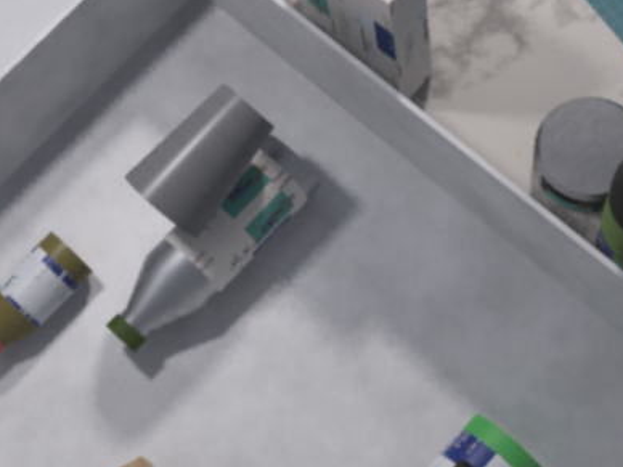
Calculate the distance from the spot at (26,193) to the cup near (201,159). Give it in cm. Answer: 20.9 centimeters
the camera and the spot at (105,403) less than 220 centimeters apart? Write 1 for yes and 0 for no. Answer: 1
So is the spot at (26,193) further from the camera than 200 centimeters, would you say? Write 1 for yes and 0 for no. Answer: 0
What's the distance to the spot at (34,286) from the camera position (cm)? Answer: 102.9 centimeters
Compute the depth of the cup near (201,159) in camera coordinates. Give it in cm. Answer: 95.9 centimeters
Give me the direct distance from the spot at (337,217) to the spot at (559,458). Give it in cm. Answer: 24.8 centimeters
